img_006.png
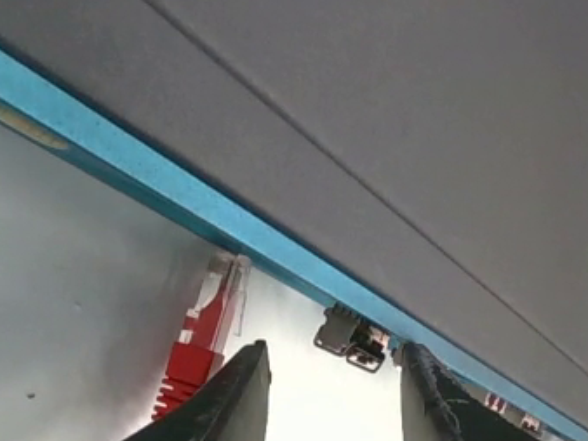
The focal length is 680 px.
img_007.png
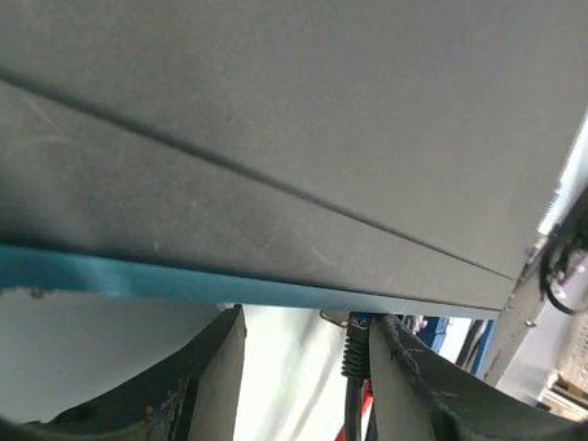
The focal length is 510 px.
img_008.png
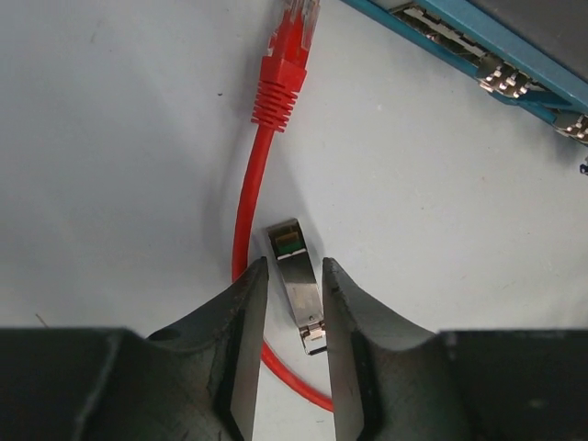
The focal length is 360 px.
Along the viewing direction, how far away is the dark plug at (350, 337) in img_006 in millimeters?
144 mm
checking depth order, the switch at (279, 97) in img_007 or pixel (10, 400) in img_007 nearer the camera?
The switch at (279, 97) in img_007
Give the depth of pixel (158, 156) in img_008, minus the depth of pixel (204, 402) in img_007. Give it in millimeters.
35 mm
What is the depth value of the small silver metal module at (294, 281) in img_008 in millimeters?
152 mm
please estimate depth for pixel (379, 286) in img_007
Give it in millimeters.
125 mm
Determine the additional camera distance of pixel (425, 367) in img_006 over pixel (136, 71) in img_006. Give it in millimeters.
32 mm
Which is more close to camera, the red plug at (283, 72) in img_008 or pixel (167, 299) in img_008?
The red plug at (283, 72) in img_008
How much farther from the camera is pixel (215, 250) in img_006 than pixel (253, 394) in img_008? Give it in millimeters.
51 mm
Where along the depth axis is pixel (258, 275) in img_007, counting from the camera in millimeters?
86 mm
